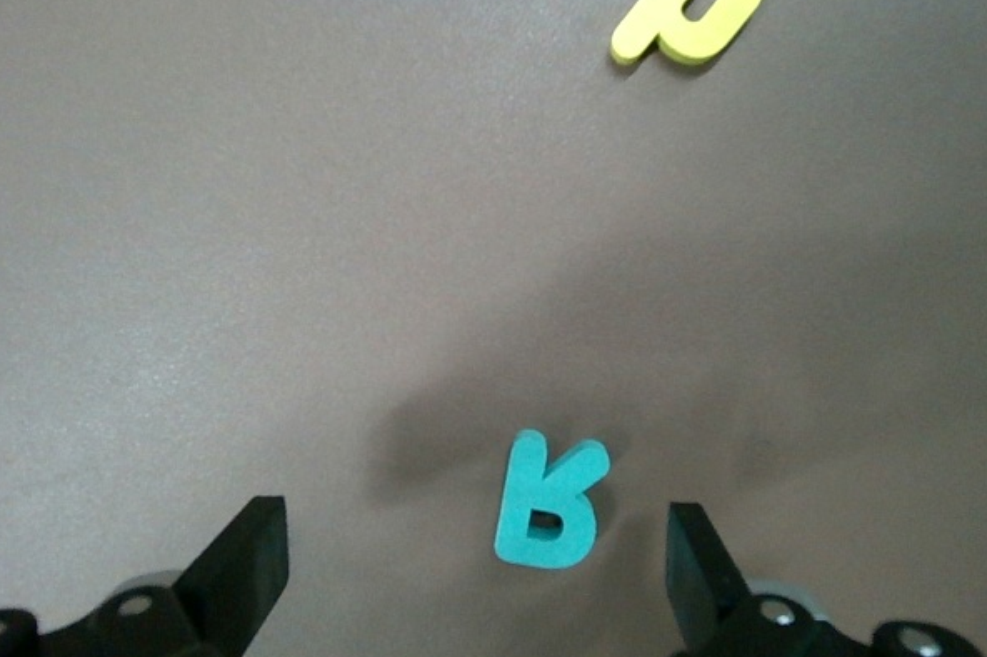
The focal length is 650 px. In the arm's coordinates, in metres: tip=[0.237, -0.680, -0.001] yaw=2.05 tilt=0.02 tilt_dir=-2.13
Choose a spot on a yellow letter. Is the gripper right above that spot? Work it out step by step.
Yellow letter: pixel (661, 10)
Spot straight below the gripper: (480, 519)
Error right in the image ≈ 0.048 m
Error up in the image ≈ 0.129 m
Image right, in the arm's axes = (cos(yaw), sin(yaw)) = (cos(2.05), sin(2.05)) = (-0.461, 0.887)
Image up, in the arm's axes = (-sin(yaw), cos(yaw)) = (-0.887, -0.461)
Move = error right × image right + error up × image up = 0.048 × (-0.461, 0.887) + 0.129 × (-0.887, -0.461) = (-0.137, -0.017) m
New position = tip + move = (0.237, -0.680) + (-0.137, -0.017) = (0.100, -0.697) m
Length of the move = √((-0.137)² + (-0.017)²) = 0.138 m
Lined up (within 0.02 m)? 0.138 ≥ 0.02, so no
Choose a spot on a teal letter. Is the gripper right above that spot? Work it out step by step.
Teal letter: pixel (549, 501)
Spot straight below the gripper: (480, 519)
Error right in the image ≈ 0.018 m
Error up in the image ≈ 0.009 m
Image right, in the arm's axes = (cos(yaw), sin(yaw)) = (cos(2.05), sin(2.05)) = (-0.461, 0.887)
Image up, in the arm's axes = (-sin(yaw), cos(yaw)) = (-0.887, -0.461)
Move = error right × image right + error up × image up = 0.018 × (-0.461, 0.887) + 0.009 × (-0.887, -0.461) = (-0.016, 0.012) m
New position = tip + move = (0.237, -0.680) + (-0.016, 0.012) = (0.221, -0.668) m
Length of the move = √((-0.016)² + 0.012²) = 0.02000 m
Lined up (within 0.02 m)? 0.02000 ≥ 0.02, so no
